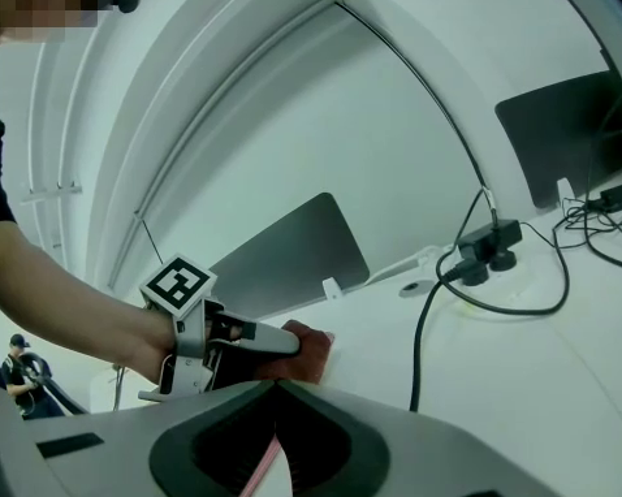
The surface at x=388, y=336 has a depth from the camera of 10 in.
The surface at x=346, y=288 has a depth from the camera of 20 in.
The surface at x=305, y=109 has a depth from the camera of 27 in.
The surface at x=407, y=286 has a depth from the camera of 15 in.
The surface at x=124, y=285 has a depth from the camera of 65 in.
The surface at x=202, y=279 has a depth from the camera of 7 in.
